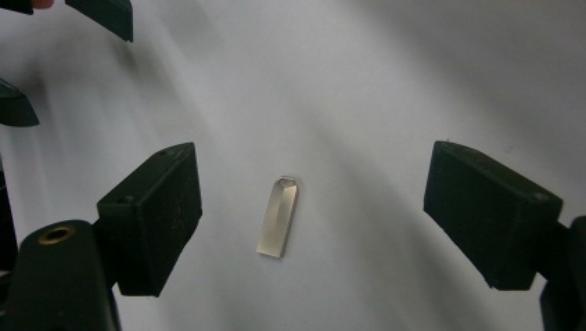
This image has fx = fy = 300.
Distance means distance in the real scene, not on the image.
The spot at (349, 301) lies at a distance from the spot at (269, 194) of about 0.06 m.
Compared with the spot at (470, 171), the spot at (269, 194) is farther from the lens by 0.07 m.
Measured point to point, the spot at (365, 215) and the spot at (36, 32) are 0.31 m apart.
